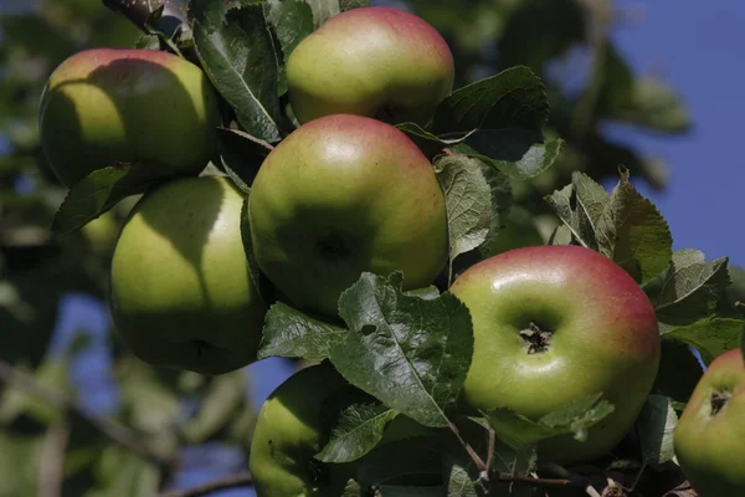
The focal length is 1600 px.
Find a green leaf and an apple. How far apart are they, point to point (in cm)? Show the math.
Green leaf: pixel (405, 347), depth ≈ 60.3 cm
Apple: pixel (560, 341), depth ≈ 60.2 cm
Difference across the image ≈ 5.8 cm
Depth difference = 60.3 − 60.2 = 0.1 cm
Distance = √(difference across the image² + depth difference²) = √(5.8² + 0.1²) = 5.8 cm
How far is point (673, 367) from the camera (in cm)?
64.2
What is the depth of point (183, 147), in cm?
69.7
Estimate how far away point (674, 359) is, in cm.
64.3
